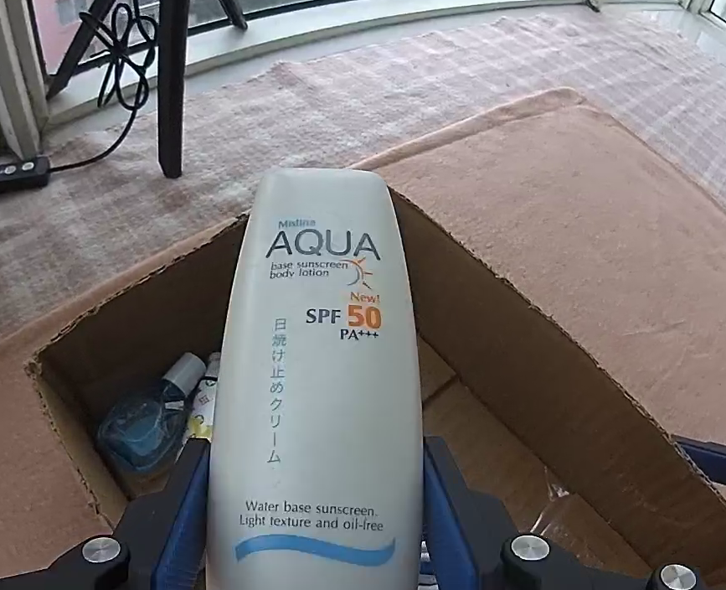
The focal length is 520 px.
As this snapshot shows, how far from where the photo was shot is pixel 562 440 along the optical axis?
0.214 meters

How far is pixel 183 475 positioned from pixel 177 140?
258 millimetres

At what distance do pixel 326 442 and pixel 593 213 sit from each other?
1.076 ft

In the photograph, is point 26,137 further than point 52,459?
Yes

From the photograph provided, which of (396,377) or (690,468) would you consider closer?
(396,377)

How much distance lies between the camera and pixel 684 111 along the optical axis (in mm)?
542

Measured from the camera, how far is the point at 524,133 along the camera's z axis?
407 millimetres

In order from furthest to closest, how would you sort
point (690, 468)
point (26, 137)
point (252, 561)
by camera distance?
point (26, 137)
point (690, 468)
point (252, 561)

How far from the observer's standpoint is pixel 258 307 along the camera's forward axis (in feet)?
0.375

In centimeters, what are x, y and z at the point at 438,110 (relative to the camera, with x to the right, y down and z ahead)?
(6.5, -15.4, 40.9)

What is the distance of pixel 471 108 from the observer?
41.9cm

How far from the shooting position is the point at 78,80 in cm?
34.0

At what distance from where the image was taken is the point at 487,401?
241 mm

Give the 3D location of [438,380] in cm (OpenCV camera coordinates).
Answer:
(3.7, 4.1, 24.5)

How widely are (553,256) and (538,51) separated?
35.3cm

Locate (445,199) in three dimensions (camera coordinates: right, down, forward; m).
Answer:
(0.055, -0.064, 0.337)

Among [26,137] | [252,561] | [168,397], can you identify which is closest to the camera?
[252,561]

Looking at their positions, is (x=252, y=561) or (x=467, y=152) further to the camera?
(x=467, y=152)

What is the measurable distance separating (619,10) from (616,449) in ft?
3.071

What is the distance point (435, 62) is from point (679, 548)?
1.480 feet

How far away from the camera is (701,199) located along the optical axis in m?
0.406

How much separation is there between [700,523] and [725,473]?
1.67 inches

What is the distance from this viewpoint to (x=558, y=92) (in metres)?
0.472
